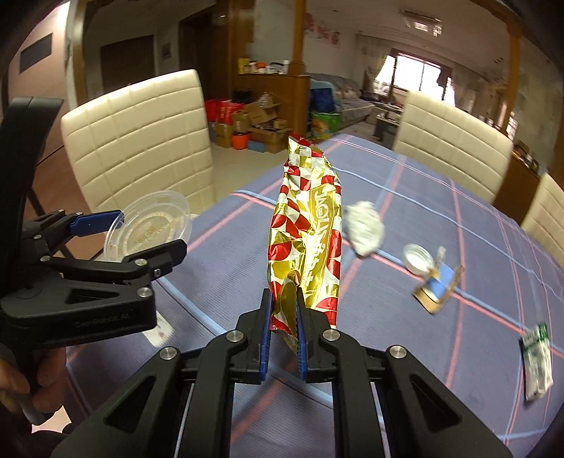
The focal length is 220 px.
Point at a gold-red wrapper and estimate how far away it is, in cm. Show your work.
Pixel: (307, 240)
Edges: (268, 242), (341, 245)
Size in the image = sqrt((341 - 268)^2 + (245 - 242)^2) = 73 px
Real size: about 5.0 cm
Depth = focal length * real size / size in the image = 220 * 5.0 / 73 = 15.1 cm
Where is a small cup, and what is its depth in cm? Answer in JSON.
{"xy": [418, 264], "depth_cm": 21.4}
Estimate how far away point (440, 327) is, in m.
0.17
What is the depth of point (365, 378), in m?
0.05
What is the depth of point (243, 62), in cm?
188.2
